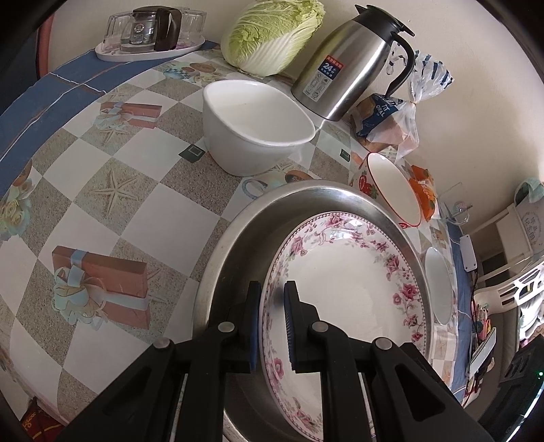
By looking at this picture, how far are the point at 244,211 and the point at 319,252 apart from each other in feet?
0.226

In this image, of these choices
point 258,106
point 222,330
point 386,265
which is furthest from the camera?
point 258,106

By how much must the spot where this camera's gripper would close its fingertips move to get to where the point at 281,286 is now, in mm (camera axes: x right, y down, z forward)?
(6, -1, 1)

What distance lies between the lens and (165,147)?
18.2cm

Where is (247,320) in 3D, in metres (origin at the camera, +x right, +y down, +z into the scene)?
(-0.010, 0.038, 0.084)

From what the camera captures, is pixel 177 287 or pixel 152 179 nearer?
pixel 177 287

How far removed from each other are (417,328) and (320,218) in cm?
15.4

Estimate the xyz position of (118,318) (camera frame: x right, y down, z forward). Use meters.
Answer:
(-0.109, 0.061, 0.110)

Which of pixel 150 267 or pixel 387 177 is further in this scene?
pixel 387 177

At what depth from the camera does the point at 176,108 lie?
21.0 cm

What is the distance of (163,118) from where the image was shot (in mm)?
195

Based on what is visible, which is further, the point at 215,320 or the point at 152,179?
the point at 152,179

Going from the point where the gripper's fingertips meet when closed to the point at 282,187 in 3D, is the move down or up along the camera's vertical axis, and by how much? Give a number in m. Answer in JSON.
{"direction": "up", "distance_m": 0.066}

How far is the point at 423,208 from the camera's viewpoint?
36.0 cm

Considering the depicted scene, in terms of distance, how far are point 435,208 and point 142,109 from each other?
22.06 inches

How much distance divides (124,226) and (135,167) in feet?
0.201

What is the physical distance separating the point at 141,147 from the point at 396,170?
0.332m

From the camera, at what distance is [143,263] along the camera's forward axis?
0.135 metres

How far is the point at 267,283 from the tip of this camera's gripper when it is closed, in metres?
0.023

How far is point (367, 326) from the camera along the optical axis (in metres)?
0.158

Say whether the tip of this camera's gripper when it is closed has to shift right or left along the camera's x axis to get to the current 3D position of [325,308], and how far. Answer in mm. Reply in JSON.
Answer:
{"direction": "right", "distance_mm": 42}

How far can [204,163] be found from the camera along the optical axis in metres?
0.195

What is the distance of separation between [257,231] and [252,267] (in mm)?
21

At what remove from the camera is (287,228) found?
135 millimetres

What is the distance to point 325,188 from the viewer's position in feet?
0.519

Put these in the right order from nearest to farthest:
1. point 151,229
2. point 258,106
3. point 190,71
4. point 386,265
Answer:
point 151,229 < point 386,265 < point 258,106 < point 190,71

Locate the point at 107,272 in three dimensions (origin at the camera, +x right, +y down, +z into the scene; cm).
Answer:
(-12.2, 2.9, 11.8)
